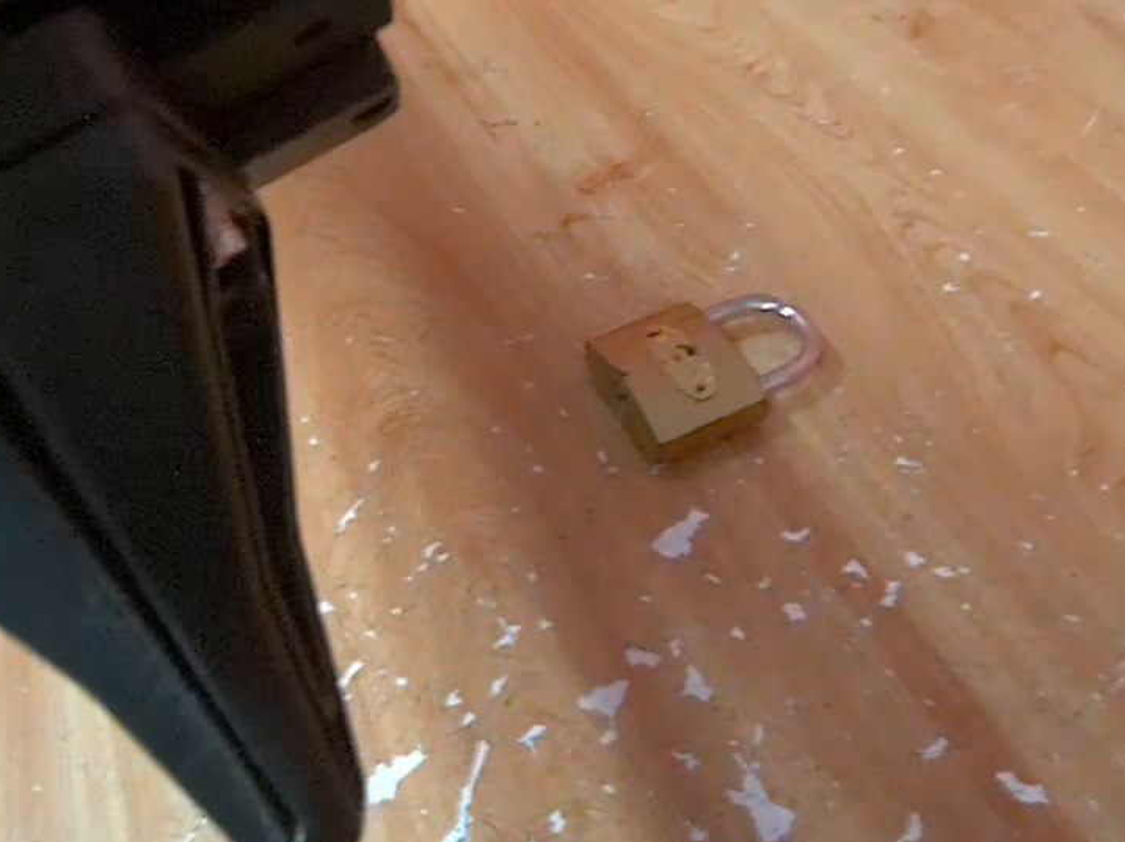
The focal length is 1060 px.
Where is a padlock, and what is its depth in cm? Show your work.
Location: (675, 373)
Endpoints: (681, 303), (739, 430)
Span in the image = sqrt((739 - 681)**2 + (430 - 303)**2) = 140 px
True span ~ 4.6 cm
Distance = focal length * true span / span in the image = 1060 * 4.6 / 140 = 34.8 cm
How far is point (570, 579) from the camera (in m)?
0.302
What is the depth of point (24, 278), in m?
0.095
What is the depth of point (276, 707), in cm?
11.2
